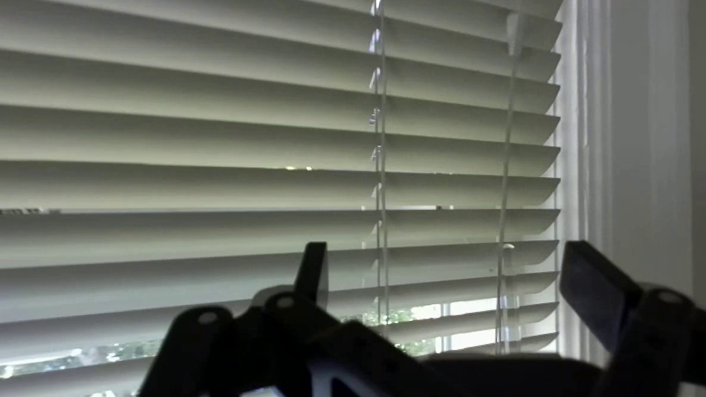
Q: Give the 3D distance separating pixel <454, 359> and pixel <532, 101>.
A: 9.7 inches
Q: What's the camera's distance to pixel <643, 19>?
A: 11.4 inches from the camera.
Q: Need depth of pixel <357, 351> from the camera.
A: Somewhere near 3.5 inches.
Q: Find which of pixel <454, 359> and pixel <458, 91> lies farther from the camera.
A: It would be pixel <458, 91>.
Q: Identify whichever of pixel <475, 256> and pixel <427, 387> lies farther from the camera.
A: Pixel <475, 256> is the more distant one.
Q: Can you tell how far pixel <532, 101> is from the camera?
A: It's roughly 11.6 inches from the lens.
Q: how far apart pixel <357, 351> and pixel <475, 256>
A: Close to 8.8 inches.
